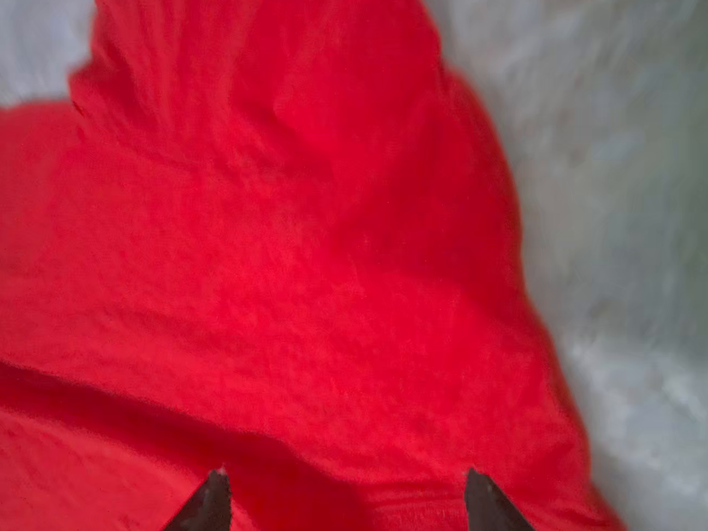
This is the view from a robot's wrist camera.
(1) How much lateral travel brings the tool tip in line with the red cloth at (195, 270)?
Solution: Left: 7.8 centimetres
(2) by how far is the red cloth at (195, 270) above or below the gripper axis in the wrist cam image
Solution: Up: 0.5 centimetres
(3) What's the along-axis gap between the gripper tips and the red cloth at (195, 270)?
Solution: 11.5 centimetres
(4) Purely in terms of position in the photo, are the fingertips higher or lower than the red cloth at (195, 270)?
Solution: Lower
